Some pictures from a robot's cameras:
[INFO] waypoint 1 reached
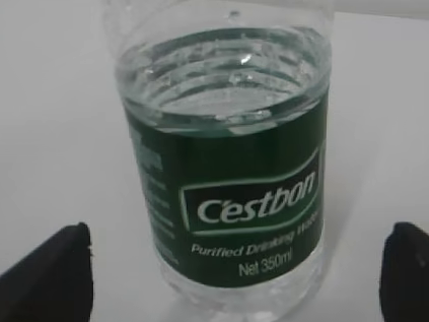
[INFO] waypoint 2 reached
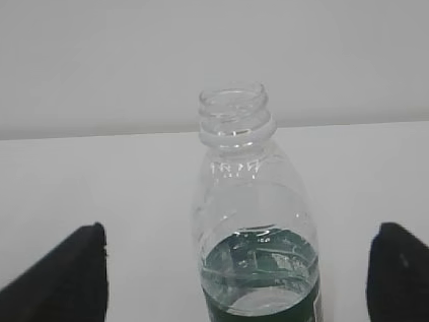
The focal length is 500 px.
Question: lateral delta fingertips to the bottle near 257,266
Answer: 1.1 cm right

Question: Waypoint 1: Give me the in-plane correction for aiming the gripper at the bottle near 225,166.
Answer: 0.2 cm left, 1.6 cm up

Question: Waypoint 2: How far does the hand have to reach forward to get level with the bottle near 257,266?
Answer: 7.5 cm

